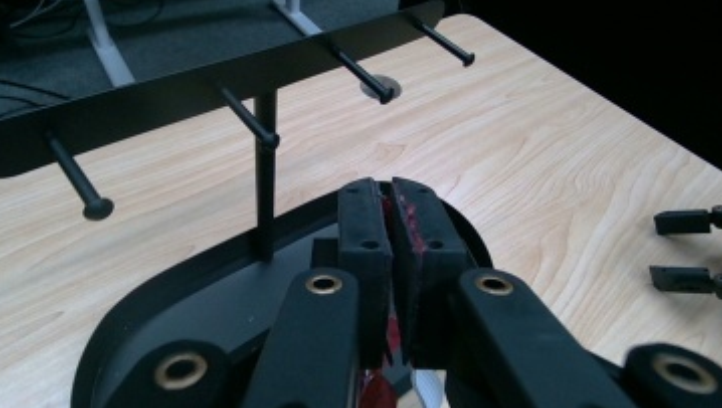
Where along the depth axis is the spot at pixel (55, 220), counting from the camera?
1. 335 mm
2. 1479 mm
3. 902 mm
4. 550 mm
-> 1. 335 mm
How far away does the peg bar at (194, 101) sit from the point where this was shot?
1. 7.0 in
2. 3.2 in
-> 1. 7.0 in
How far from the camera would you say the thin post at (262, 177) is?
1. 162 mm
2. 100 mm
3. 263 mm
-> 3. 263 mm
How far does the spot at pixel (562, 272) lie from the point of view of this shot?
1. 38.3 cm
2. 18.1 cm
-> 1. 38.3 cm
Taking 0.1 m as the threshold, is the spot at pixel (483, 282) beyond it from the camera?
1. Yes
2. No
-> 2. No
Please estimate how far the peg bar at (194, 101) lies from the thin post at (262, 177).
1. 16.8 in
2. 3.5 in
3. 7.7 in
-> 2. 3.5 in
